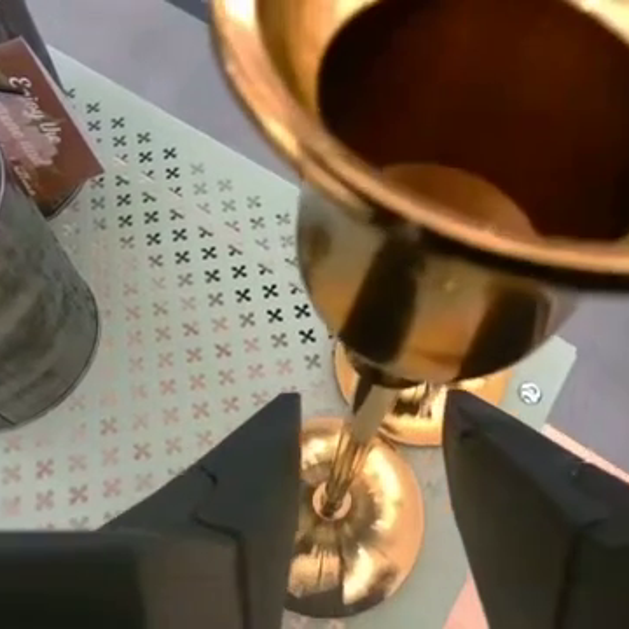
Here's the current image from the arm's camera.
sideways alignment to the shiny gold candle stick holder @ (519, 158) (metres)	0.02 to the right
up/down move to align with the shiny gold candle stick holder @ (519, 158) (tool frame) (metres)	0.05 up
